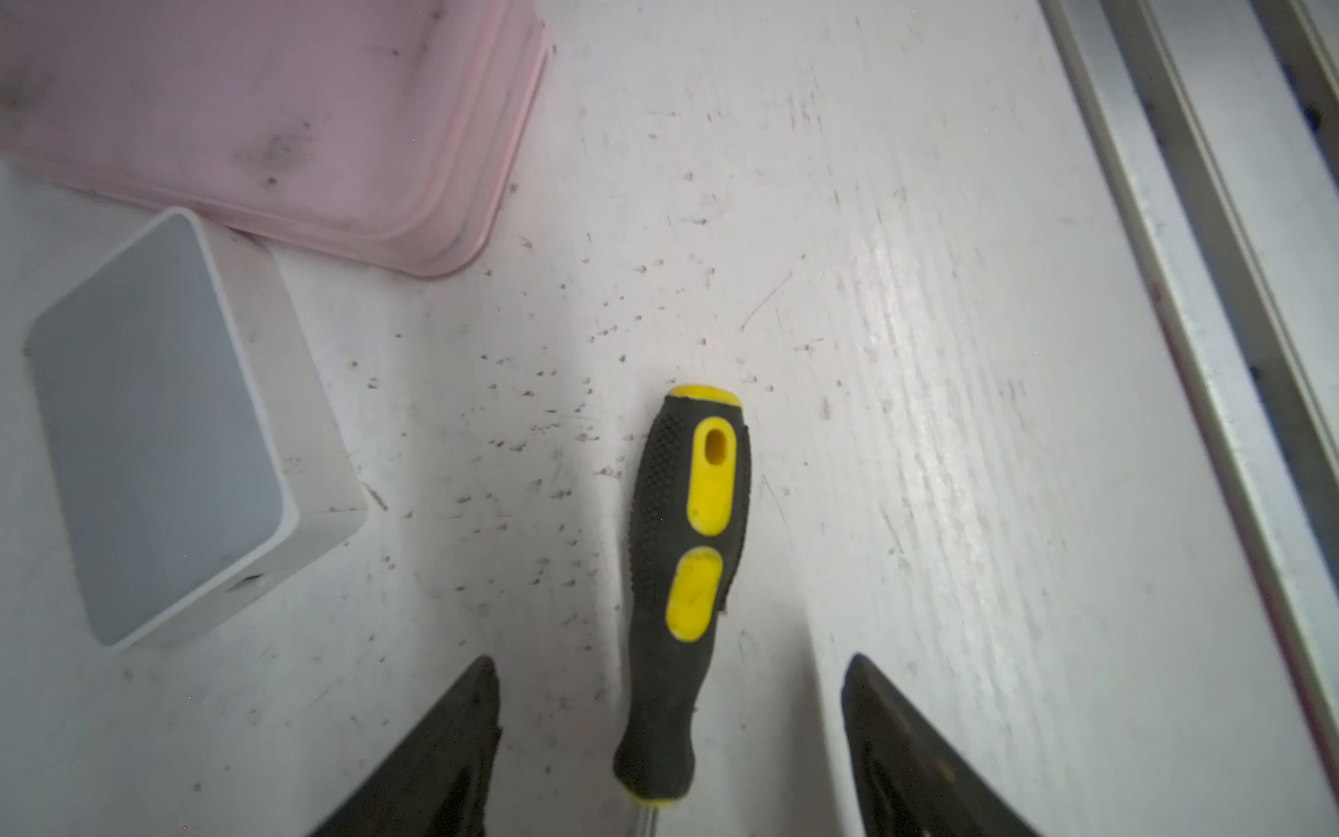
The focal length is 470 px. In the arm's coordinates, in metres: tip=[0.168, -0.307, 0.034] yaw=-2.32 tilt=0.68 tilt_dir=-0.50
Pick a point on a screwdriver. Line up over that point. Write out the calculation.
Screwdriver: at (687, 550)
Where the gripper would land: (671, 668)
Offset right in the image: about 0.004 m
Offset up in the image: about 0.023 m
Image right, in the arm's axes = (cos(yaw), sin(yaw)) = (cos(-2.32), sin(-2.32)) = (-0.681, -0.732)
Image up, in the arm's axes = (-sin(yaw), cos(yaw)) = (0.732, -0.681)
Move = offset right * image right + offset up * image up = 0.004 * (-0.681, -0.732) + 0.023 * (0.732, -0.681) = (0.014, -0.019) m
New position = tip + move = (0.168, -0.307) + (0.014, -0.019) = (0.182, -0.326) m
Length of the move = sqrt(0.014^2 + (-0.019)^2) = 0.024 m
Lined up before the move (within 0.02 m)? 0.024 >= 0.02, so no
